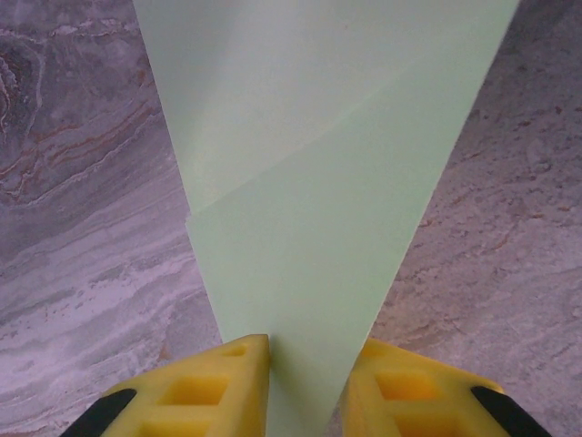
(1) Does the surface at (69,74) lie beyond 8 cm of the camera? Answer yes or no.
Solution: yes
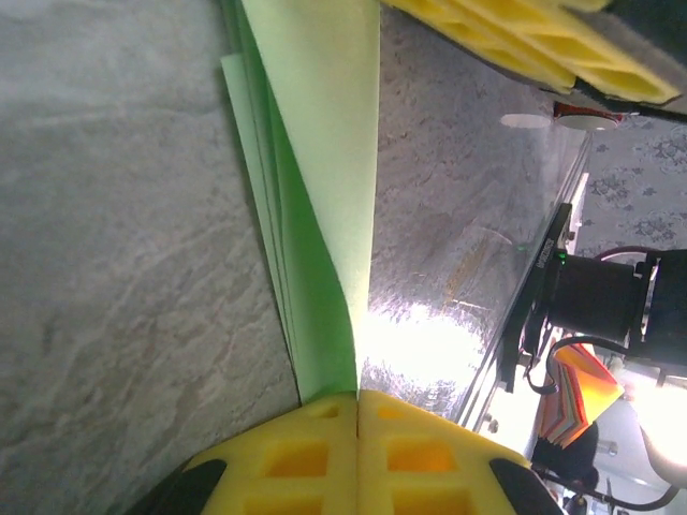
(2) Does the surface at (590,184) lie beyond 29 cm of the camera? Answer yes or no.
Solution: yes
